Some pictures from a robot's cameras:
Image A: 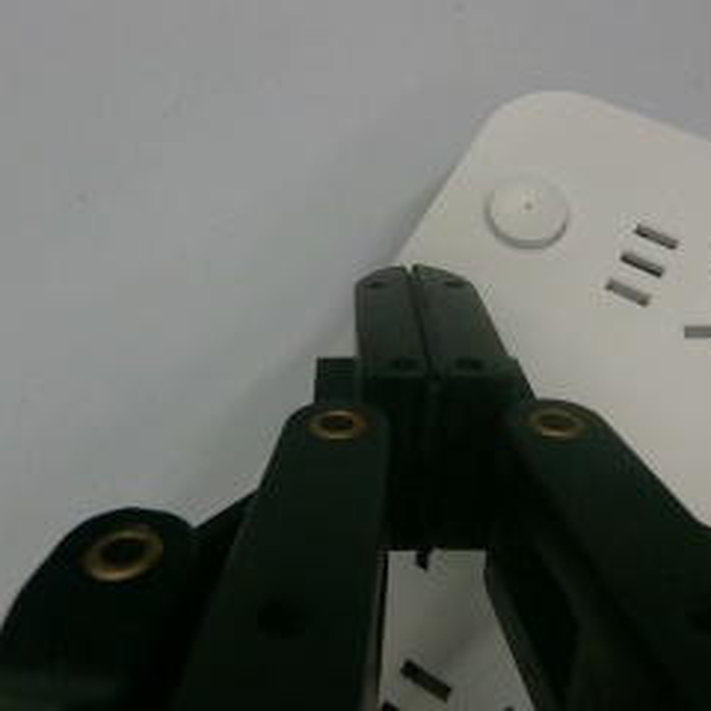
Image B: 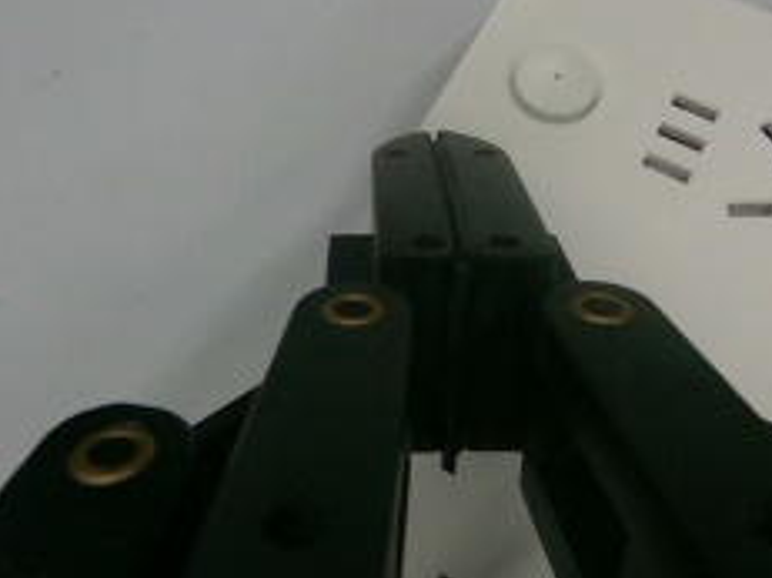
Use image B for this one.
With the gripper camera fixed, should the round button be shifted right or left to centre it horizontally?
Left
